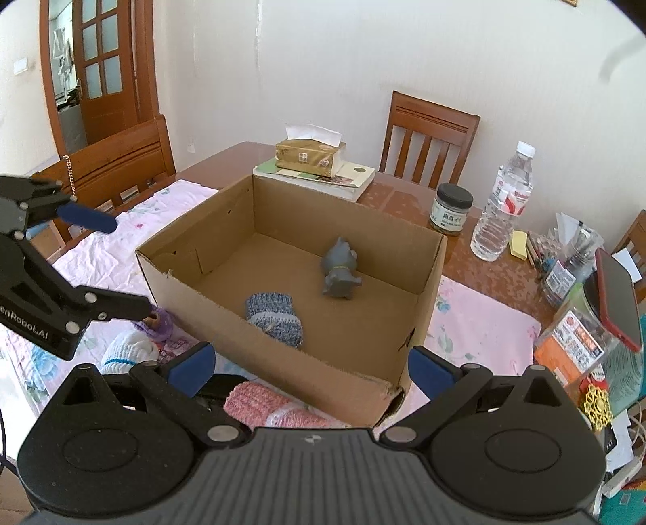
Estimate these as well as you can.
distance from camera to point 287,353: 22.1 cm.
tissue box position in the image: 311,156
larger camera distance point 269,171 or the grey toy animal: Point 269,171.
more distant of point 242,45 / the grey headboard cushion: Not visible.
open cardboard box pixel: 283,364
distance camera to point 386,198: 60.1 cm.
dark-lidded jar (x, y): 450,208
